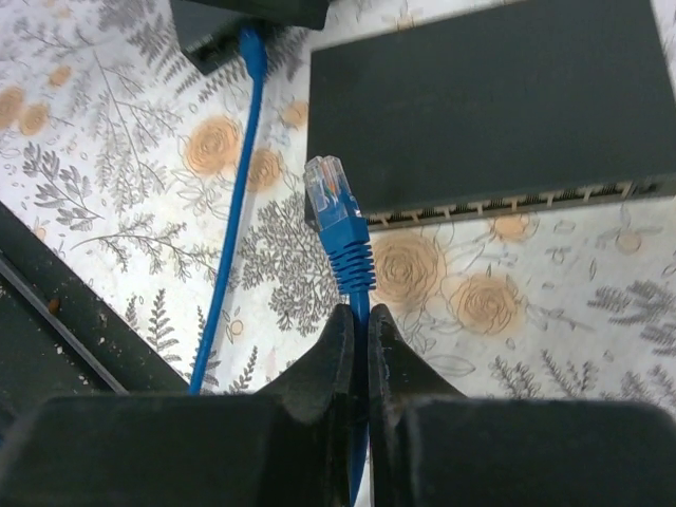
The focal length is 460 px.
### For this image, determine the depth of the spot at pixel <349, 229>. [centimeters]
13.3 centimeters.

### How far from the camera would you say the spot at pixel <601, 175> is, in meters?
0.171 meters.

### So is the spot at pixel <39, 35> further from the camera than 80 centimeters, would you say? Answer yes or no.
No.

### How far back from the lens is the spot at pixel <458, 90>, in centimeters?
20.5 centimeters.

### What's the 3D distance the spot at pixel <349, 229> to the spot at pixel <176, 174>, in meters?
0.190 meters.

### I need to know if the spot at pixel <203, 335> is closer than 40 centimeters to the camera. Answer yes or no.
Yes.

